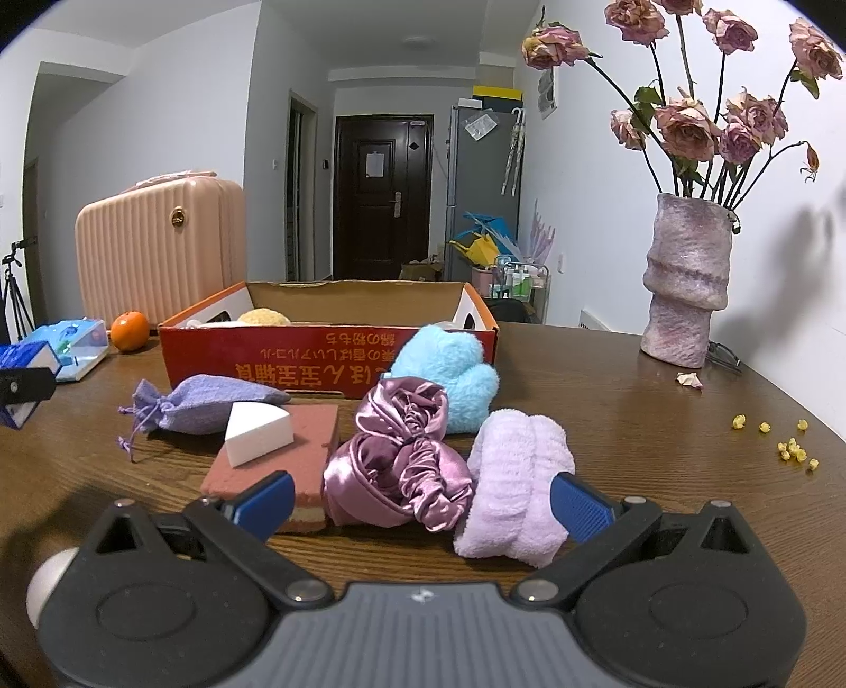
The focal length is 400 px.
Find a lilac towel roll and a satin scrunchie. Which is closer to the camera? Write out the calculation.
Lilac towel roll: at (516, 482), depth: about 18.9 cm
Satin scrunchie: at (402, 461), depth: about 21.7 cm
Comparison: 18.9 < 21.7
Closer to the camera: lilac towel roll
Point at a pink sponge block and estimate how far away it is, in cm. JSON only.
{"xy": [286, 450], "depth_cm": 22.4}
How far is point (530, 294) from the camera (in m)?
1.905
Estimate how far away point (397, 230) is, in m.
4.558
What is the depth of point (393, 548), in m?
0.202
